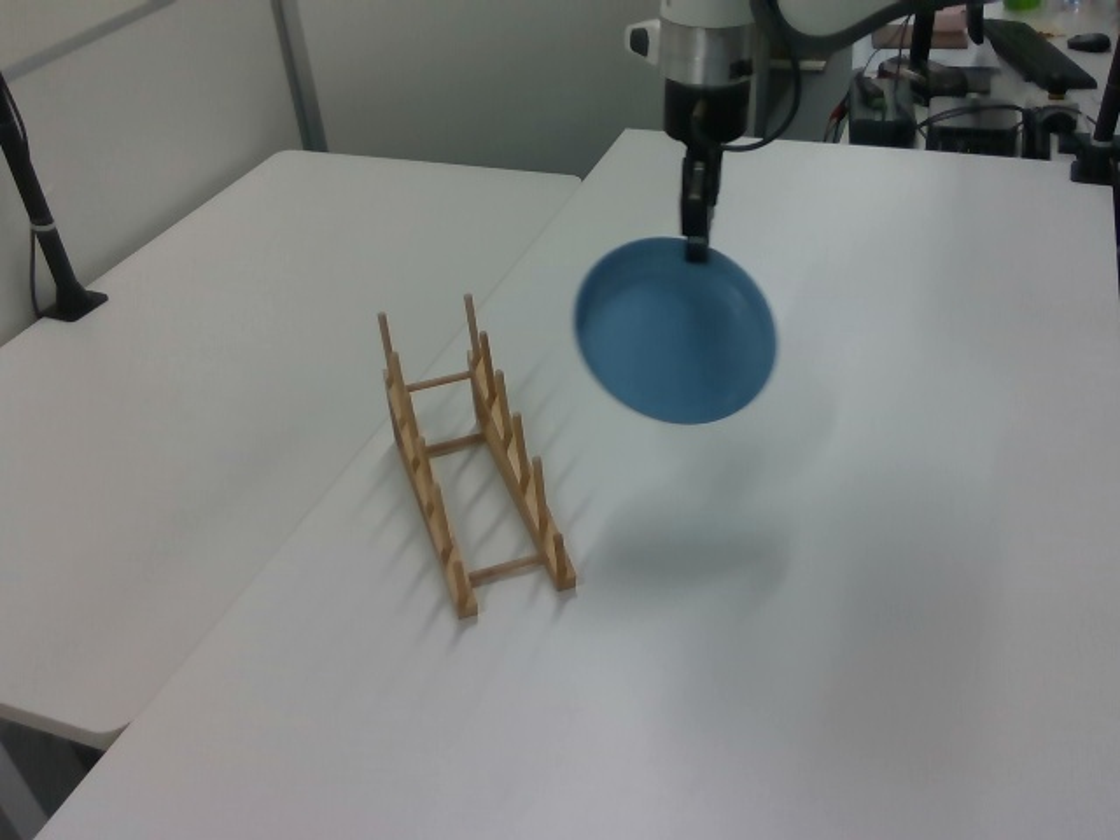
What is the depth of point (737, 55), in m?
0.89
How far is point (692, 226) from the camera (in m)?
0.99
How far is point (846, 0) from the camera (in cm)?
75.7
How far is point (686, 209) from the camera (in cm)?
95.6
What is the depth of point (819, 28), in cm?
77.2
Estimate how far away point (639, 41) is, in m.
0.95
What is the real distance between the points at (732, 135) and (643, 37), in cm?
11.8
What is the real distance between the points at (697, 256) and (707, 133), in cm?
13.2
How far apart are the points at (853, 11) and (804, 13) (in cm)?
3.4
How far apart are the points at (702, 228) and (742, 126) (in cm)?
9.7
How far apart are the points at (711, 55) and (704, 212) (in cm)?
13.7
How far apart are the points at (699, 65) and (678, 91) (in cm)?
3.9
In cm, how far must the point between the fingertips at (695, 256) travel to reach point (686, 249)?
1.7
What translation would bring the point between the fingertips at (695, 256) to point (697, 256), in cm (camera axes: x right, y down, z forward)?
-0.1, 0.3, -1.9
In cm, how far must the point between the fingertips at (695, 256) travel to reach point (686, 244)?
2.2
